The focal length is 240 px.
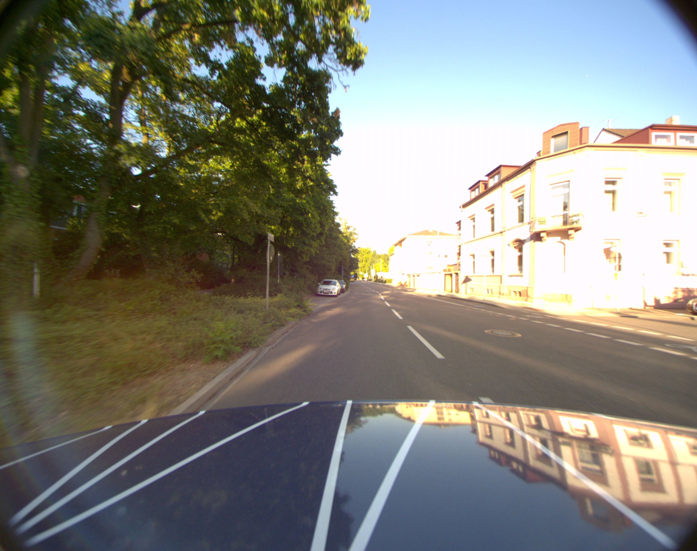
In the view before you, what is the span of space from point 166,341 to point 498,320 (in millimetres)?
11027

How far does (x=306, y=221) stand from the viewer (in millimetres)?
13610

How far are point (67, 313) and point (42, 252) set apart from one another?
1723 mm

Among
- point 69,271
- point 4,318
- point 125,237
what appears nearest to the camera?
point 4,318

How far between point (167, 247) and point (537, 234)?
19291 mm

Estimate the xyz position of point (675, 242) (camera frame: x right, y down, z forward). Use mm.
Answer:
(19274, -2121, 14491)

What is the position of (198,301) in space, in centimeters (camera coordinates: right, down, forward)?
(-494, 76, 800)

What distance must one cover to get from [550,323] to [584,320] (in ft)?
9.33

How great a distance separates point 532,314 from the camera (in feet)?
41.5

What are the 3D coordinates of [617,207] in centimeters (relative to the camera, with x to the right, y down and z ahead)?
(1594, -422, 1459)

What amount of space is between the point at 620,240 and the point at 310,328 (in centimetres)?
1876

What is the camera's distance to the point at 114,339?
3.98 meters

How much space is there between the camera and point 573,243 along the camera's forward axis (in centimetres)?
1466

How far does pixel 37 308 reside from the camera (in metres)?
5.23

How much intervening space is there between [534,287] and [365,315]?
1237 centimetres

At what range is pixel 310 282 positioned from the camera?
22474 millimetres

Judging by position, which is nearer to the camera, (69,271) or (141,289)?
(69,271)

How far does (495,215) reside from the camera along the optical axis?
20647 mm

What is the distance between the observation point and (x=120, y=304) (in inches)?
250

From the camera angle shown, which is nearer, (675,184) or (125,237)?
(125,237)

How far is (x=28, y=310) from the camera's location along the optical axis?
504 cm

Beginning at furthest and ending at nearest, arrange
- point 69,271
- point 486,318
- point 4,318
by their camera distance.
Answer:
1. point 486,318
2. point 69,271
3. point 4,318
